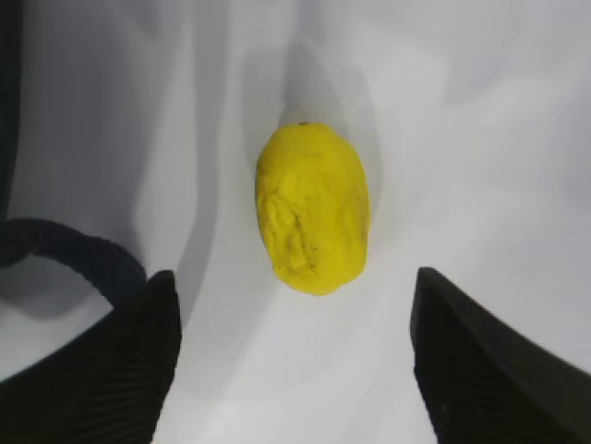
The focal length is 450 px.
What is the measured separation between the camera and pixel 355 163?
0.632 ft

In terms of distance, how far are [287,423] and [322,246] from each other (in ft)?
0.36

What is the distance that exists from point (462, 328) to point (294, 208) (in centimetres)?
9.7

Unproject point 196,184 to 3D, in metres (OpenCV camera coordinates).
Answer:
(-0.049, -0.010, 0.218)

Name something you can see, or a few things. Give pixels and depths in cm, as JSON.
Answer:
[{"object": "lemon", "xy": [313, 208], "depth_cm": 17.4}]

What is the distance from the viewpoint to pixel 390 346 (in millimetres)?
222

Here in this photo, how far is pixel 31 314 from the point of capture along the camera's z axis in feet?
0.77

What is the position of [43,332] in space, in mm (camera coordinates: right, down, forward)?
(-130, 65, 235)

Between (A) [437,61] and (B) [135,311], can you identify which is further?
(A) [437,61]

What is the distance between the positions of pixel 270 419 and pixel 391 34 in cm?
19.5

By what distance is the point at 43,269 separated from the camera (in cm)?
23.0

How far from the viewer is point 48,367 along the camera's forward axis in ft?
0.25

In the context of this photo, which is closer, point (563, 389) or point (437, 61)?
point (563, 389)

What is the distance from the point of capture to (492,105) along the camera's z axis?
203mm

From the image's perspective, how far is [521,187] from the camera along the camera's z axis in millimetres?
207

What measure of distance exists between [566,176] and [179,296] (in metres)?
0.19

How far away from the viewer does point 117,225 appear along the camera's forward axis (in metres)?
0.22

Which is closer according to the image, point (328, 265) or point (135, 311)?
point (135, 311)
